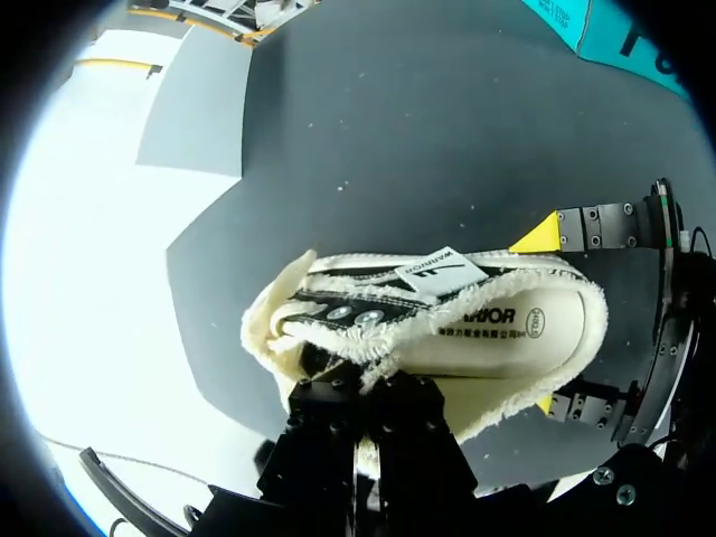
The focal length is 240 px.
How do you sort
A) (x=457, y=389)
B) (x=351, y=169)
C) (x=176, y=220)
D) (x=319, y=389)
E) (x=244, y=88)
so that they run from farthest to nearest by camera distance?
(x=176, y=220) > (x=244, y=88) > (x=351, y=169) > (x=457, y=389) > (x=319, y=389)

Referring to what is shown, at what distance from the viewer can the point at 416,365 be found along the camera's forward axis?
0.13 m

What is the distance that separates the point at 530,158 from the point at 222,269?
0.34 m

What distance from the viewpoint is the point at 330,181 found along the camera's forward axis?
0.18 meters

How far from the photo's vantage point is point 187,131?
0.17 m

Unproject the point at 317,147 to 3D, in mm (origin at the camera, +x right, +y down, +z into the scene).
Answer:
(-42, -113, 185)

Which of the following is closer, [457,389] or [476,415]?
[476,415]

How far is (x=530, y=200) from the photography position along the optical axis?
0.12 m

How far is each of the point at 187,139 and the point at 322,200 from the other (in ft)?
0.61

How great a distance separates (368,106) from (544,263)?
174mm

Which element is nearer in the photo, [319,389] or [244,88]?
[319,389]

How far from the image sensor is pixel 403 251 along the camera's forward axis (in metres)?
0.16

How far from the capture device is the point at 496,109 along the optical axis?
12.0cm

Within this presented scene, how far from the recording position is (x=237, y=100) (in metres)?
0.22

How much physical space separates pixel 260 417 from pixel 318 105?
1.309ft

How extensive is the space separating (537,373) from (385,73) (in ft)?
0.82

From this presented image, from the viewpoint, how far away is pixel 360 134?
0.549ft

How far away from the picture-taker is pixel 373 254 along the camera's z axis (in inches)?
6.70

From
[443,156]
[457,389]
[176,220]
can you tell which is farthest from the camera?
[176,220]

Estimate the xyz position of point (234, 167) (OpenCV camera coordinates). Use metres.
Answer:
(-0.153, -0.126, 0.227)

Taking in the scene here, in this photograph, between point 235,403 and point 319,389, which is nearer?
point 319,389

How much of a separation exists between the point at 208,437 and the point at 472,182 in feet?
5.37

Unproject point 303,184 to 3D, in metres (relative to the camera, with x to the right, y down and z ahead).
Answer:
(-0.054, -0.080, 0.194)
